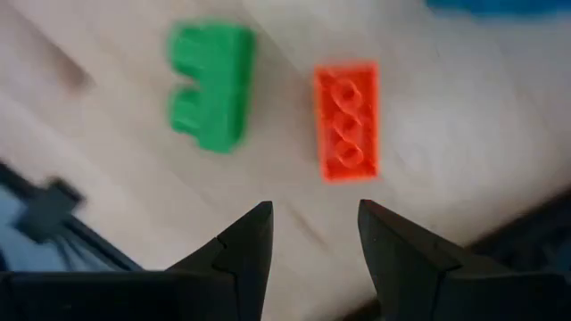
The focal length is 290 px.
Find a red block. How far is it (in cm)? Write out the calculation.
Location: (347, 120)
Opposite edges: (346, 64), (346, 181)
Apparent size = 181 - 64 = 117 px
True size ~ 6.4 cm
Distance = focal length * true size / apparent size = 290 * 6.4 / 117 = 15.9 cm
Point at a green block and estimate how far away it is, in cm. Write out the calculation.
Location: (211, 85)
Opposite edges: (212, 22), (212, 151)
Apparent size = 151 - 22 = 129 px
True size ~ 6.2 cm
Distance = focal length * true size / apparent size = 290 * 6.2 / 129 = 13.9 cm
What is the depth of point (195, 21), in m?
0.157
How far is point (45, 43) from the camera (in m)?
0.162
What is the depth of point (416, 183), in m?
0.193
